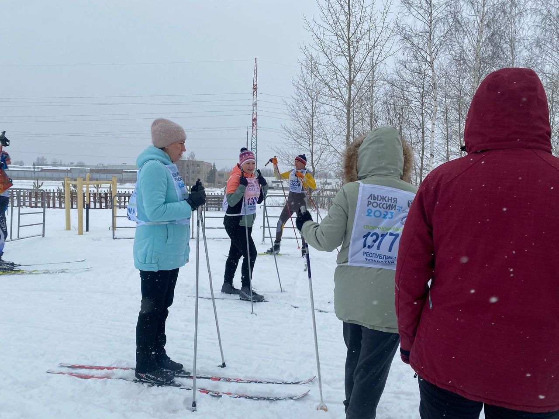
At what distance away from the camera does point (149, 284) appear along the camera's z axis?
266cm

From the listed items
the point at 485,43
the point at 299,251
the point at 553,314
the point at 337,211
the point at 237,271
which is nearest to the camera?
the point at 553,314

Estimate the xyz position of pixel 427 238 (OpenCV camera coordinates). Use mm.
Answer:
(552, 107, 1330)

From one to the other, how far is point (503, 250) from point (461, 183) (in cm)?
25

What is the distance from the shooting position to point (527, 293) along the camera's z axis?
111 centimetres

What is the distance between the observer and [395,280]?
1441 millimetres

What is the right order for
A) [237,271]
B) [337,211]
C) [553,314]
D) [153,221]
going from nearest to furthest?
[553,314], [337,211], [153,221], [237,271]

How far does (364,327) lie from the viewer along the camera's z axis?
198cm

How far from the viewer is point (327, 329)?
156 inches

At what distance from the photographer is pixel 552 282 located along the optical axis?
1.11 meters

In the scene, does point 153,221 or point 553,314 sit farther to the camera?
point 153,221

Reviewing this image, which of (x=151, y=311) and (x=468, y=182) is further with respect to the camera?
(x=151, y=311)

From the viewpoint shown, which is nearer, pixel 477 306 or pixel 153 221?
pixel 477 306

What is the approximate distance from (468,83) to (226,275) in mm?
13212

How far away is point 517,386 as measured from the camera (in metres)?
1.13

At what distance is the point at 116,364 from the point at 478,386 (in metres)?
2.86

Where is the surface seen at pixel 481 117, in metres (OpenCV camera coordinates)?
(0.71, -0.32, 1.25)

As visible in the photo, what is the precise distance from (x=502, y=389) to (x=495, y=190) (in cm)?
64

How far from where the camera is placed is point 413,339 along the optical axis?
4.65ft

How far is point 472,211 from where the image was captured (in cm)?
118

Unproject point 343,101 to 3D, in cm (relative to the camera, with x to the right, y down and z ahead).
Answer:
(208, -349, 1157)

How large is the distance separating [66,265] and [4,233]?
1.12 m

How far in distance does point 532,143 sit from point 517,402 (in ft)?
2.75
